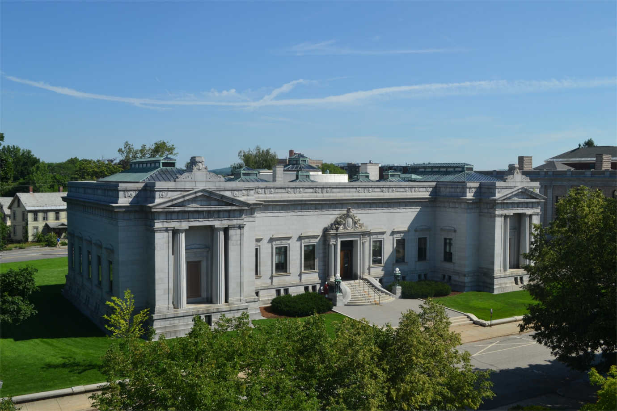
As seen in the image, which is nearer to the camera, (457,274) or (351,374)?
(351,374)

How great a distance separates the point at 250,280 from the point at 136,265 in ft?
29.7

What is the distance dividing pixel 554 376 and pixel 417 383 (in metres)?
17.5

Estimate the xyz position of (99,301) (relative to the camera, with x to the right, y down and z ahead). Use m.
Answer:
(-16.48, 7.58, 42.97)

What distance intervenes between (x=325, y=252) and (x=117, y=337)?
22.3 meters

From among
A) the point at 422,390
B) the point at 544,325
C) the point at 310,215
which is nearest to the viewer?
the point at 422,390

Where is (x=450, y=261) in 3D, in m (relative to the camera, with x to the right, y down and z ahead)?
(14.52, 5.69, 55.84)

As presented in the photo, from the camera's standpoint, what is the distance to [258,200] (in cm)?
4725

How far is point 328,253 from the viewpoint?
168 feet

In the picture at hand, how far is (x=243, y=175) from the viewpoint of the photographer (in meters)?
59.6

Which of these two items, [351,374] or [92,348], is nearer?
[351,374]

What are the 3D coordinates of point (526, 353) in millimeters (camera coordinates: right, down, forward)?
(15298, 10350, 38250)

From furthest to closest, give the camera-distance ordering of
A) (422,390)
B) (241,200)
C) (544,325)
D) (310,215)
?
1. (310,215)
2. (241,200)
3. (544,325)
4. (422,390)

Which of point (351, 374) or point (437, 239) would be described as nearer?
point (351, 374)

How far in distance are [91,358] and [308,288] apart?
2119 cm

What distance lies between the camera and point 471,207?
2124 inches

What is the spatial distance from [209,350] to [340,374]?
533 cm

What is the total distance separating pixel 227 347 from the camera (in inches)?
888

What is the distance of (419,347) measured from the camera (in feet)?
71.8

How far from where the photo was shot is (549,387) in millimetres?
32250

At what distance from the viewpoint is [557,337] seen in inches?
1235

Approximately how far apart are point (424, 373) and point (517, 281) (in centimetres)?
3697

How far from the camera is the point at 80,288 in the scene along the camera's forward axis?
4775 cm
